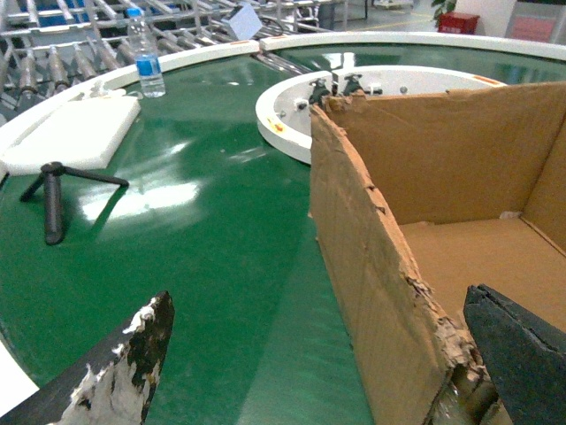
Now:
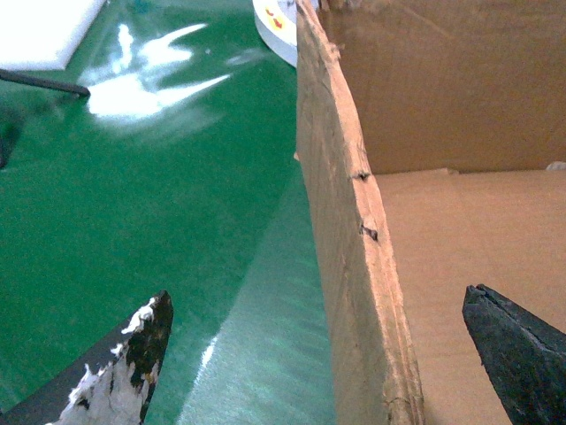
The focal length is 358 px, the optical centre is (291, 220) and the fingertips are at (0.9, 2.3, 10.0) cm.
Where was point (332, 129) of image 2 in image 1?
[346, 173]
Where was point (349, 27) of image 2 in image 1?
[344, 122]
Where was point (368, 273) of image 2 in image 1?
[384, 228]
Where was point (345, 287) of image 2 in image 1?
[366, 265]
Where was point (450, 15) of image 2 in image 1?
[408, 112]
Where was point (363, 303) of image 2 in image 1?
[384, 252]
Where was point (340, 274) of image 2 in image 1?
[362, 259]
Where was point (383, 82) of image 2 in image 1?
[370, 157]
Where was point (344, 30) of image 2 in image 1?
[341, 123]
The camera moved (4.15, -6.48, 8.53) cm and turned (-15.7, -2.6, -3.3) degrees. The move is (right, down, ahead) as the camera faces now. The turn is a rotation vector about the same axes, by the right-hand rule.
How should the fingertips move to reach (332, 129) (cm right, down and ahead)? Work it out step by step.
Same point in image 1: (346, 173)
Lens distortion: small
With the camera's turn undone = (346, 173) rotated by (15.7, 2.6, 3.3) degrees = (374, 70)
Shift in y = 70 - 129 = -59 px
Pixels from centre = 70 - 220 = -150 px
Depth = (focal length · move down - pixels from centre · move ahead) / shift = (358 · (-6.48) - (-150) · 8.53) / (-59) = (-2319.84 - (-1279.5)) / (-59) = -1040.34 / (-59) = 17.6 cm
Right of the camera = (x - centre x) · depth / focal length = (332 - 291) · 17.6 / 358 = 2.0 cm
Down from the camera = (y - centre y) · depth / focal length = (129 - 220) · 17.6 / 358 = -4.5 cm
From the fingertips = (right, down, depth) - fingertips = (2.0, -4.5, 17.6) - (0.9, 2.3, 10.0) = (1.1, -6.8, 7.6) cm
Between the fingers? no
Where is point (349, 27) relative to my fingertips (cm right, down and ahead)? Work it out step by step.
Same point in image 1: (344, 122)
Lens distortion: small
With the camera's turn undone = (344, 122) rotated by (15.7, 2.6, 3.3) degrees = (378, 8)
Shift in x = 378 - 349 = 29 px
Pixels from centre = 378 - 291 = 87 px
Depth = (focal length · move right - pixels from centre · move ahead) / shift = (358 · 4.15 - 87 · 8.53) / 29 = (1485.7 - 742.11) / 29 = 743.59 / 29 = 25.6 cm
Right of the camera = (x - centre x) · depth / focal length = (349 - 291) · 25.6 / 358 = 4.1 cm
Down from the camera = (y - centre y) · depth / focal length = (27 - 220) · 25.6 / 358 = -13.8 cm
From the fingertips = (right, down, depth) - fingertips = (4.1, -13.8, 25.6) - (0.9, 2.3, 10.0) = (3.2, -16.1, 15.6) cm
Between the fingers? no
